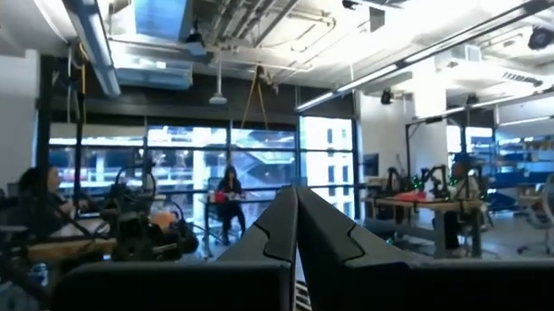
> How far does the camera sit from the point at column 448, row 134?
Around 4.75 m
> Tell me the distance from the viewpoint to the point at column 467, row 54.
Around 3.97 m
> The point at column 389, row 225 is how far from the camera?
Around 3.78 m
> Camera distance of the point at column 436, row 215?
Around 3.36 m
